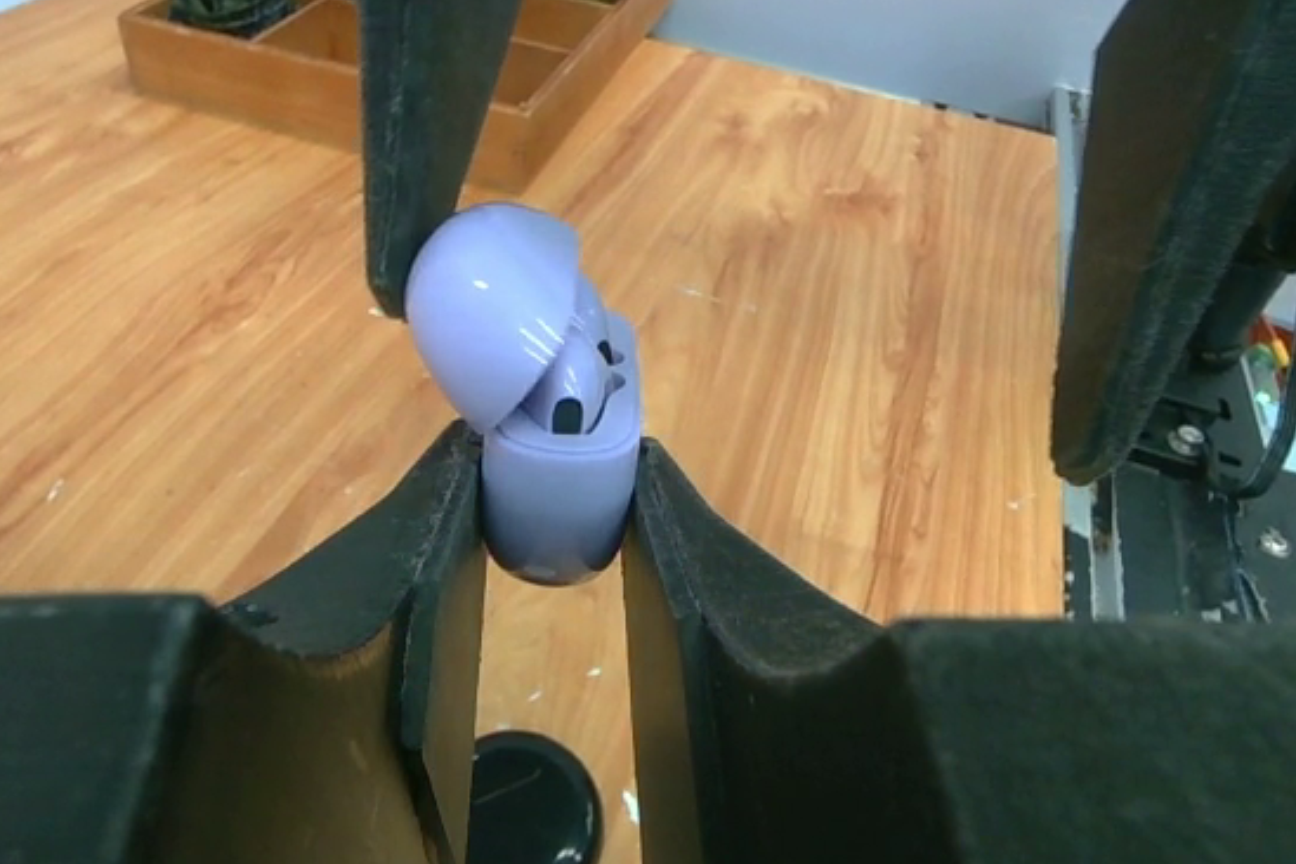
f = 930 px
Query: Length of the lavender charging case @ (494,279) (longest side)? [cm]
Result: 4.9 cm
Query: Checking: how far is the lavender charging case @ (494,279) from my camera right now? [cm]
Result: 11.4 cm
